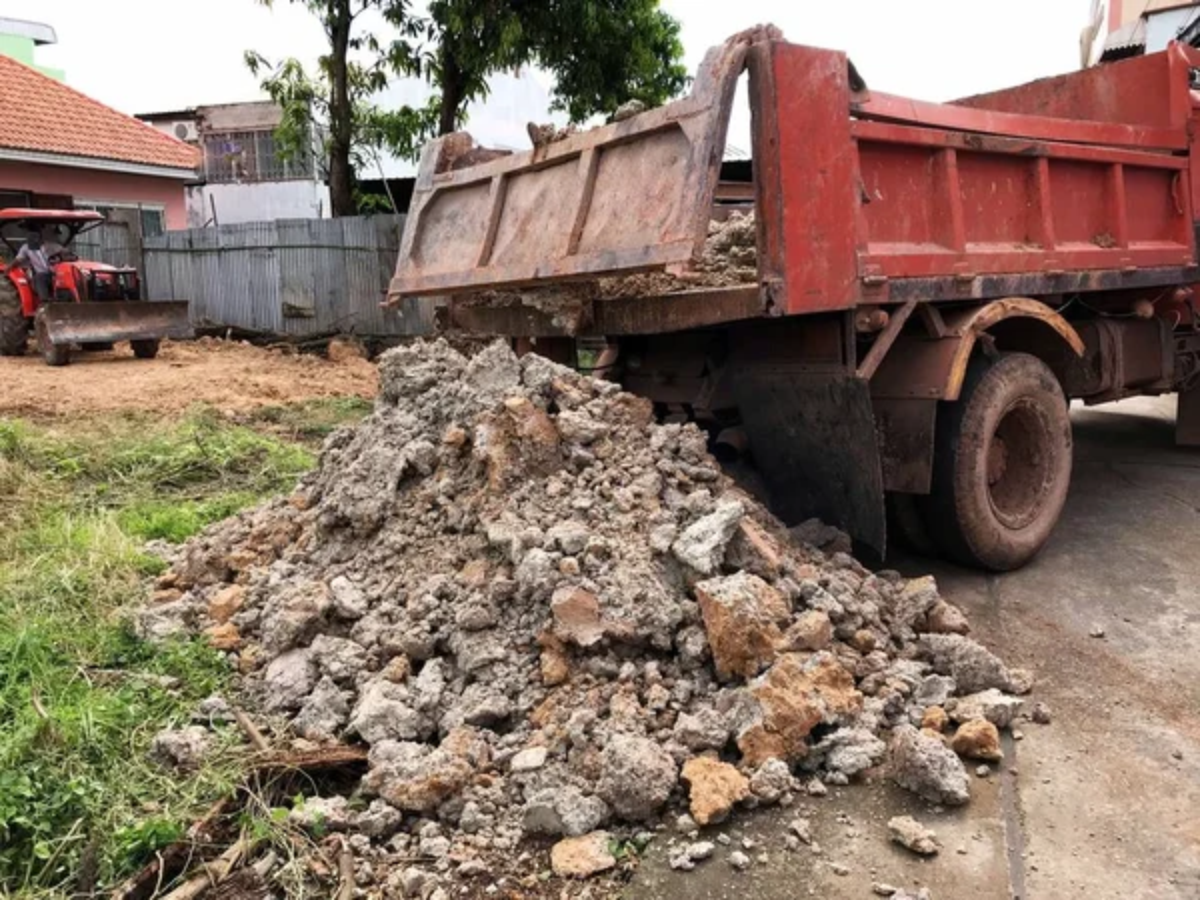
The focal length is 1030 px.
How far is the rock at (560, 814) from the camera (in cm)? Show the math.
Endpoints: (523, 811), (608, 811)
Actual size: about 23.7 cm
Apparent size = 608 - 523 = 85 px
Distance = focal length * actual size / apparent size = 1030 * 23.7 / 85 = 287.2 cm
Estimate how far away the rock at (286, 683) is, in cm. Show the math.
Endpoints: (290, 650), (290, 710)
Actual size: about 20.7 cm
Apparent size = 710 - 650 = 60 px
Distance = focal length * actual size / apparent size = 1030 * 20.7 / 60 = 355.4 cm
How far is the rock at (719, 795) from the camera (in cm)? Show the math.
Endpoints: (714, 756), (714, 824)
Actual size: about 19.6 cm
Apparent size = 824 - 756 = 68 px
Distance = focal length * actual size / apparent size = 1030 * 19.6 / 68 = 296.9 cm
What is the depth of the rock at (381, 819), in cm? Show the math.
Endpoints: (363, 835), (393, 806)
Actual size: about 11.7 cm
Apparent size = sqrt((393 - 363)^2 + (835 - 806)^2) = 42 px
Distance = focal length * actual size / apparent size = 1030 * 11.7 / 42 = 286.9 cm
